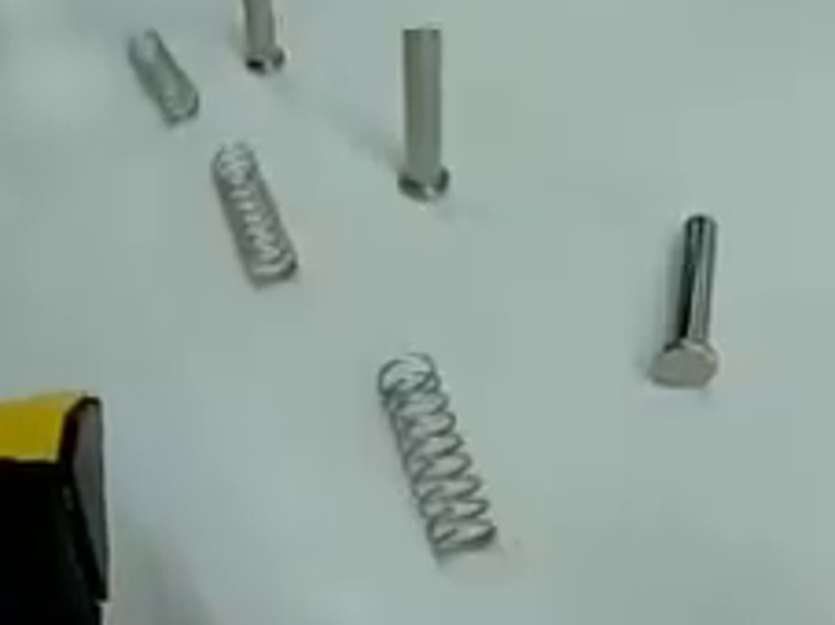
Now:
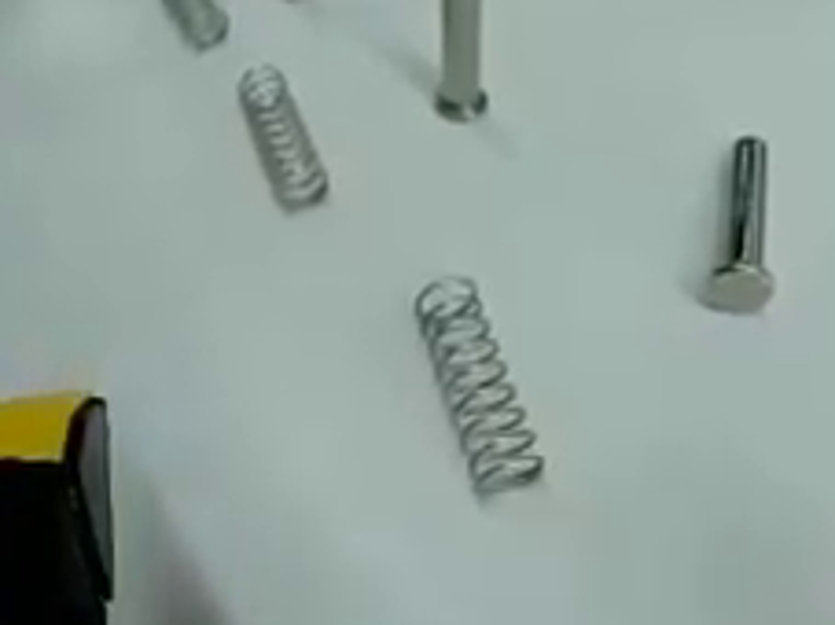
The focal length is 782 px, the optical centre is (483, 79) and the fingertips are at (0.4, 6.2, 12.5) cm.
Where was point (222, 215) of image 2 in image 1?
[194, 287]
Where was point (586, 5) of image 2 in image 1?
[549, 79]
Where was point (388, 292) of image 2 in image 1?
[352, 367]
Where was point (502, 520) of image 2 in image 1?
[460, 582]
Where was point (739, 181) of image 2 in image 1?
[689, 258]
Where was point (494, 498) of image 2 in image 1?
[451, 560]
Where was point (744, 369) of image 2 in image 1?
[697, 440]
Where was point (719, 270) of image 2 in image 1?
[667, 346]
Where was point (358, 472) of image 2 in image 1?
[323, 537]
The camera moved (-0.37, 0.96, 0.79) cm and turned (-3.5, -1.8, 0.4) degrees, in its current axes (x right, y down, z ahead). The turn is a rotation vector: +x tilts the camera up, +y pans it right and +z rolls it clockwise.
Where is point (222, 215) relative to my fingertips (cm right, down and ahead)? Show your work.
In image 1: (194, 287)
Lens distortion: too large to triangulate
Depth ≈ 21.3 cm
Right of the camera ≈ -7.5 cm
Down from the camera ≈ 3.9 cm
From the fingertips = (right, down, depth) - fingertips = (-7.5, 3.9, 21.3) - (0.4, 6.2, 12.5) = (-7.9, -2.3, 8.8) cm
Between the fingers? no
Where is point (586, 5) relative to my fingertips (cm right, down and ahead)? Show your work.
In image 1: (549, 79)
Lens distortion: small
With the camera's turn undone = (549, 79) rotated by (3.5, 1.8, -0.4) degrees = (574, 31)
Parallax in y = 31 - 5 = 26 px
Pixels from centre = 31 - 79 = -48 px
Depth = (focal length * move down - pixels from centre * move ahead) / parallax = (782 * 0.96 - (-48) * 0.79) / 26 = (750.72 - (-37.92)) / 26 = 788.64 / 26 = 30.3 cm
Right of the camera = (x - centre x) * depth / focal length = (586 - 483) * 30.3 / 782 = 4.0 cm
Down from the camera = (y - centre y) * depth / focal length = (5 - 79) * 30.3 / 782 = -2.9 cm
From the fingertips = (right, down, depth) - fingertips = (4.0, -2.9, 30.3) - (0.4, 6.2, 12.5) = (3.6, -9.1, 17.8) cm
Between the fingers? no
